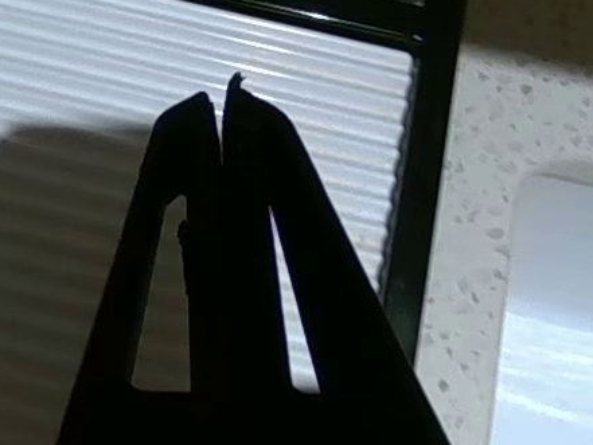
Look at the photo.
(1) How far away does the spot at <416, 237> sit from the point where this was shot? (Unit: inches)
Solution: Its depth is about 6.5 in.
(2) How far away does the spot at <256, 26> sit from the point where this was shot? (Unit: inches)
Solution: Its depth is about 6.5 in.
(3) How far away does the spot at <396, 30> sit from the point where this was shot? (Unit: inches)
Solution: Its depth is about 6.7 in.
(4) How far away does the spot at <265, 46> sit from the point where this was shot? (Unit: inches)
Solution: Its depth is about 6.4 in.
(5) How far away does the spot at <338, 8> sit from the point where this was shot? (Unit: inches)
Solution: Its depth is about 6.6 in.
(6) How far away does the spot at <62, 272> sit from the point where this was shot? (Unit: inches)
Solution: Its depth is about 6.0 in.
